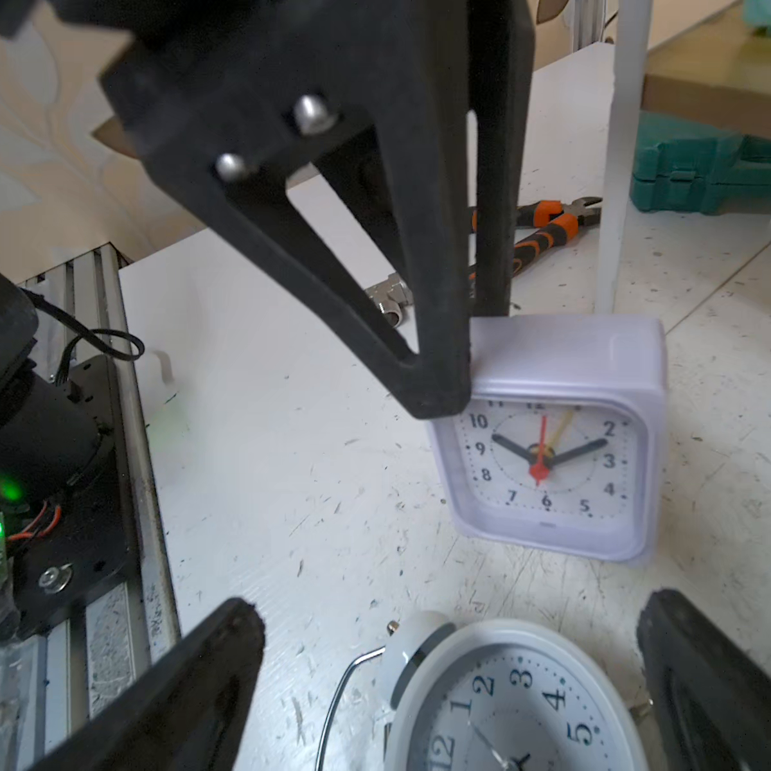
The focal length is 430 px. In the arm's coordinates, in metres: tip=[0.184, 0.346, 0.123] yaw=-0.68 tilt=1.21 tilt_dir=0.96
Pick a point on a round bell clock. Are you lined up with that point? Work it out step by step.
Round bell clock: pixel (509, 707)
Going straight down, the gripper lands at: (482, 686)
Gap right in the image ~ 0.009 m
Gap up in the image ~ -0.004 m
Image right, in the arm's axes = (cos(yaw), sin(yaw)) = (cos(-0.68), sin(-0.68)) = (0.778, -0.629)
Image up, in the arm's axes = (-sin(yaw), cos(yaw)) = (0.629, 0.778)
Move = gap right * image right + gap up * image up = 0.009 * (0.778, -0.629) + (-0.004) * (0.629, 0.778) = (0.004, -0.009) m
Goal = tip + move = (0.184, 0.346) + (0.004, -0.009) = (0.188, 0.337) m
Distance to move = sqrt(0.004**2 + (-0.009)**2) = 0.010 m
Lined up (within 0.02 m)? 0.010 < 0.02, so yes
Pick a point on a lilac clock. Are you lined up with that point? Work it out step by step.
Lilac clock: pixel (556, 454)
Going straight down, the gripper lands at: (482, 686)
Gap right in the image ~ 0.030 m
Gap up in the image ~ 0.038 m
Image right, in the arm's axes = (cos(yaw), sin(yaw)) = (cos(-0.68), sin(-0.68)) = (0.778, -0.629)
Image up, in the arm's axes = (-sin(yaw), cos(yaw)) = (0.629, 0.778)
Move = gap right * image right + gap up * image up = 0.030 * (0.778, -0.629) + 0.038 * (0.629, 0.778) = (0.047, 0.011) m
Goal = tip + move = (0.184, 0.346) + (0.047, 0.011) = (0.231, 0.357) m
Distance to move = sqrt(0.047**2 + 0.011**2) = 0.048 m
Lined up (within 0.02 m)? 0.048 >= 0.02, so no
